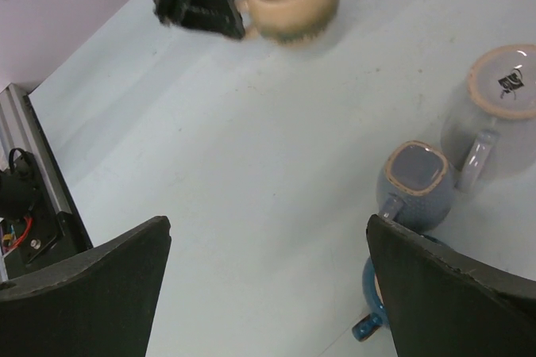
<question>If the large grey mug at <505, 110> is pushed straight away from the smaller grey-blue mug at <415, 186>, which way does the large grey mug at <505, 110> slide in the image, left or right?</question>
<answer>Right.</answer>
<question>Trading the positions of the blue mug at <370, 301> and the large grey mug at <505, 110>, which of them, the blue mug at <370, 301> or the large grey mug at <505, 110>, moves to the left?</question>
<answer>The large grey mug.</answer>
